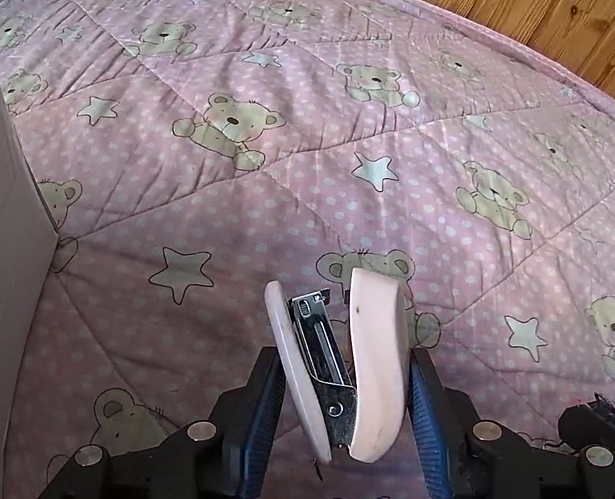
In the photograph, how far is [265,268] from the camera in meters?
0.17

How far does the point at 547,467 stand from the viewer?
61mm

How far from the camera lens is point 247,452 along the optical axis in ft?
0.24

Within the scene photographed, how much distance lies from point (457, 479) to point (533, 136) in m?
0.33

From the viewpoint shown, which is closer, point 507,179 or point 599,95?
point 507,179

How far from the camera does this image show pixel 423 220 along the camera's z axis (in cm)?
20.9

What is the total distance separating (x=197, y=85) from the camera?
0.23 m

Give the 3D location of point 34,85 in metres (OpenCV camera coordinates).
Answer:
(-0.199, -0.117, 0.208)

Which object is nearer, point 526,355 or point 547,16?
point 526,355

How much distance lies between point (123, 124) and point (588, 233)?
0.33 meters

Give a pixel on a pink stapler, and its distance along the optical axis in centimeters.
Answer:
(338, 366), 11.0 centimeters

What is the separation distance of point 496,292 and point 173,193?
0.578ft

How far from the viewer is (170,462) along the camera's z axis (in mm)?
68

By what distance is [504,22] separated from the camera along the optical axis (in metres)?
0.38

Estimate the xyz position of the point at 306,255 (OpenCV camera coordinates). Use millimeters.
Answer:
(-1, 3, 179)

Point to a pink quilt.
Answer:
(319, 159)

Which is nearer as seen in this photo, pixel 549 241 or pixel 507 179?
pixel 549 241

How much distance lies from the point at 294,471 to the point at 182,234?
11.2cm

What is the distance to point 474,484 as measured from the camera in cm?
6.2
